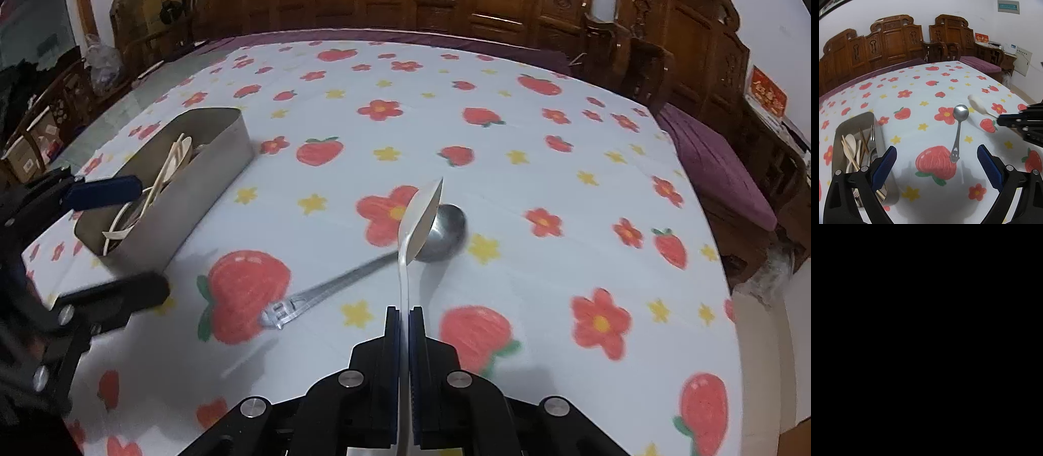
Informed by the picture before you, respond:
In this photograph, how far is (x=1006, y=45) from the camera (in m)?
1.170

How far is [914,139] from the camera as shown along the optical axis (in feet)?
0.760

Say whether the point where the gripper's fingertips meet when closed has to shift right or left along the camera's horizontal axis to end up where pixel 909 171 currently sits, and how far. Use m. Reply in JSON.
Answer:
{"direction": "left", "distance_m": 0.050}

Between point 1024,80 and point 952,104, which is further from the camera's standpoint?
point 1024,80

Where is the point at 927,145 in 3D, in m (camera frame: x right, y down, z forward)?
(-0.008, 0.072, 0.220)

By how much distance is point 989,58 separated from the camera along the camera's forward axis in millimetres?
1126

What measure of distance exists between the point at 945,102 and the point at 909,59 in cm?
105.0

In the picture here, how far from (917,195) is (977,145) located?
0.533ft

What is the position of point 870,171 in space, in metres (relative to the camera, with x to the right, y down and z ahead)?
(-0.050, 0.047, 0.065)

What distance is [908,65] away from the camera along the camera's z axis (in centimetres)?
101.5

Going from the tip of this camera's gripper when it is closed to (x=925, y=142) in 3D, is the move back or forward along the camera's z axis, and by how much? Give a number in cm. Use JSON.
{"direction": "forward", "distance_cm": 9.7}

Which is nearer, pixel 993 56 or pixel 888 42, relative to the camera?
pixel 888 42

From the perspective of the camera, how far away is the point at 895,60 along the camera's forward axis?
1091 mm

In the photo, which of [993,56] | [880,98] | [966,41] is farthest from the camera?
[966,41]

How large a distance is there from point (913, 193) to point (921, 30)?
1.452m

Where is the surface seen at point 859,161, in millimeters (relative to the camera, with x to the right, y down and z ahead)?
(-161, 106, 178)

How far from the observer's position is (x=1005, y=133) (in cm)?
22.4

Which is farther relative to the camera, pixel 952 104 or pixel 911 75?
pixel 911 75

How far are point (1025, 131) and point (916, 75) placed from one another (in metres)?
0.503

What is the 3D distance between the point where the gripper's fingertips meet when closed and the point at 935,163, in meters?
0.083

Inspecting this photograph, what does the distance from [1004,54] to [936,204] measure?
140.3 centimetres

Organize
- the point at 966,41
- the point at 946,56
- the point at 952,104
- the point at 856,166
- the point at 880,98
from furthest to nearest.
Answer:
the point at 966,41 > the point at 946,56 > the point at 880,98 > the point at 952,104 > the point at 856,166

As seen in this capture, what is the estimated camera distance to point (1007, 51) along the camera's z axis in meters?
1.199

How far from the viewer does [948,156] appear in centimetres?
19.6

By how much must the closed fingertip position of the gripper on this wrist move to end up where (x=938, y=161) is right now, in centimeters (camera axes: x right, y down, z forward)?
(0.6, 5.5, 6.2)

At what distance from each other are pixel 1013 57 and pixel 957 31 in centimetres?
96.1

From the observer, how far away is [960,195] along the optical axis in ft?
0.444
